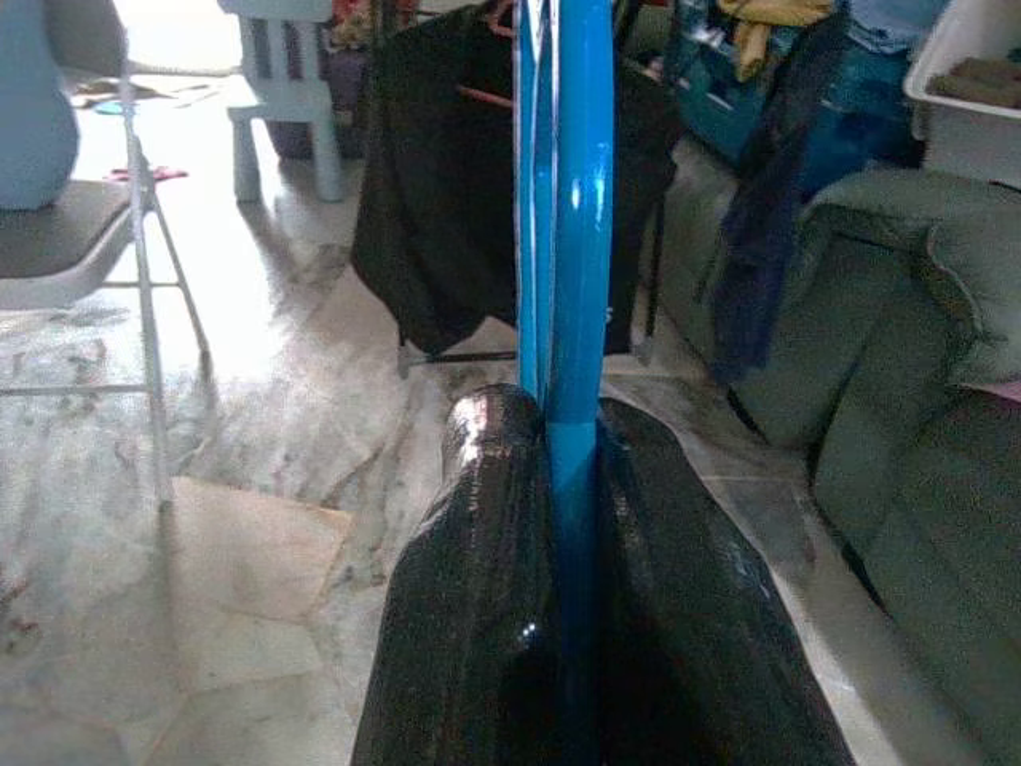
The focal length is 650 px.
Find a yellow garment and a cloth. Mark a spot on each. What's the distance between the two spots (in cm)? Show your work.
Yellow garment: pixel (753, 32), depth ≈ 109.9 cm
Cloth: pixel (756, 224), depth ≈ 82.8 cm
Gap across the image ≈ 40.9 cm
Depth gap = 109.9 − 82.8 = 27.1 cm
Distance = √(gap across the image² + depth gap²) = √(40.9² + 27.1²) = 49.1 cm
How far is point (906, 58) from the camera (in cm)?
99.1
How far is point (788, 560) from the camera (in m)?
1.034
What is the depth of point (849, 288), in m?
0.959
